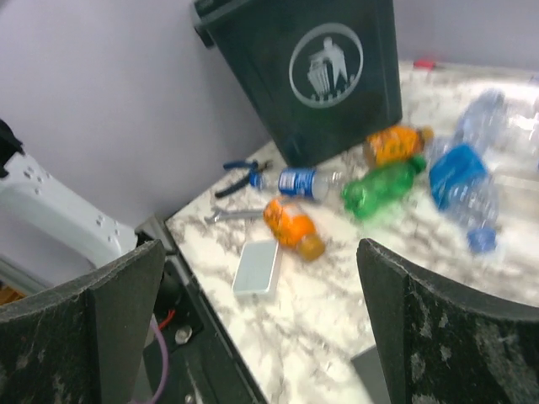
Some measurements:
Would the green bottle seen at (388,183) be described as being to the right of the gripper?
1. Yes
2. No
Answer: 1.
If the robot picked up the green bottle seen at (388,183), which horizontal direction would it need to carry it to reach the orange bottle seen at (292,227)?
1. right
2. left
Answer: 2.
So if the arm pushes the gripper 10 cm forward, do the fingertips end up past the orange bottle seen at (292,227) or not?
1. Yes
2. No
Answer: 2.
